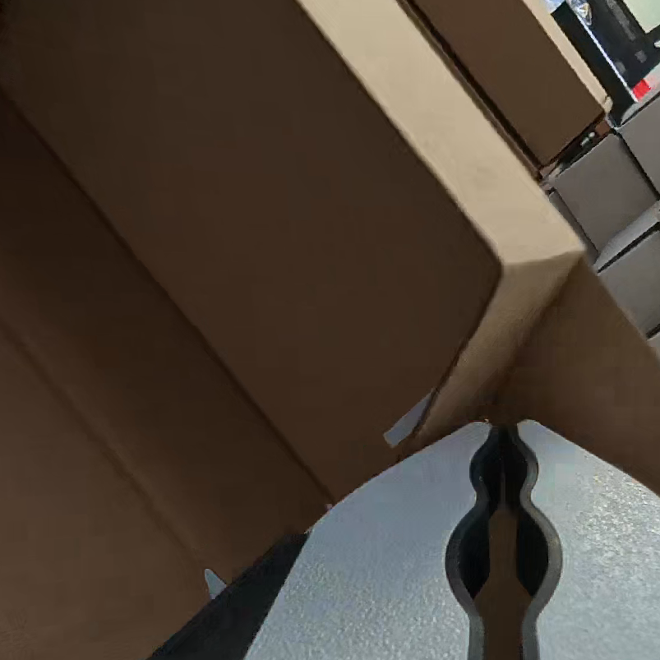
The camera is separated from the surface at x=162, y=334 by 7.8in.
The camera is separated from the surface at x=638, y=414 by 4.9in.
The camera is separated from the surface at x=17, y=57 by 8.5in.
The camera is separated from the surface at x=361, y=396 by 6.7in.
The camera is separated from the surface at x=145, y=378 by 7.3in.
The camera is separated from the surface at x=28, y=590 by 5.4in.
